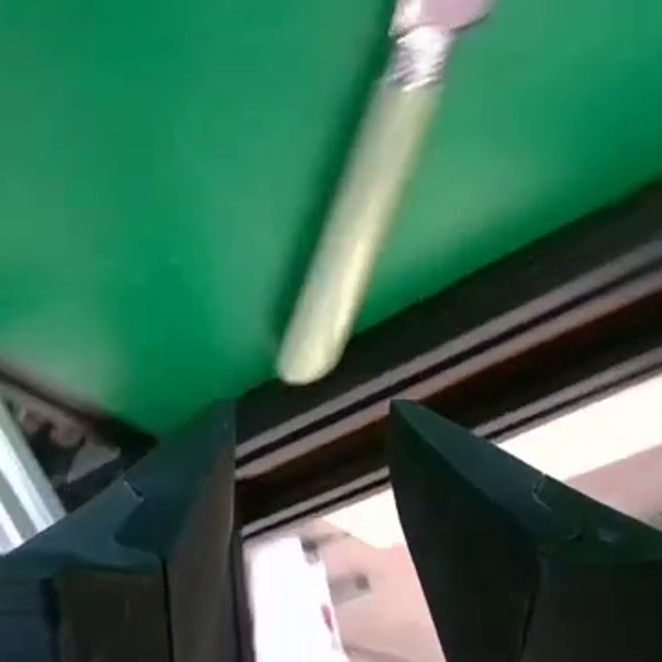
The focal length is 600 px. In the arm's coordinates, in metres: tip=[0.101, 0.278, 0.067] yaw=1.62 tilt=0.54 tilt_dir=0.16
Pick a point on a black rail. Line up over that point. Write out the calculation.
Black rail: pixel (550, 317)
Going straight down, the gripper lands at: (299, 198)
Error right in the image ~ 0.075 m
Error up in the image ~ -0.039 m
Image right, in the arm's axes = (cos(yaw), sin(yaw)) = (cos(1.62), sin(1.62)) = (-0.049, 0.999)
Image up, in the arm's axes = (-sin(yaw), cos(yaw)) = (-0.999, -0.049)
Move = error right * image right + error up * image up = 0.075 * (-0.049, 0.999) + (-0.039) * (-0.999, -0.049) = (0.035, 0.077) m
Target = tip + move = (0.101, 0.278) + (0.035, 0.077) = (0.136, 0.355) m
Distance to move = sqrt(0.035**2 + 0.077**2) = 0.085 m
Lined up to begin with (within 0.02 m)? 0.085 >= 0.02, so no
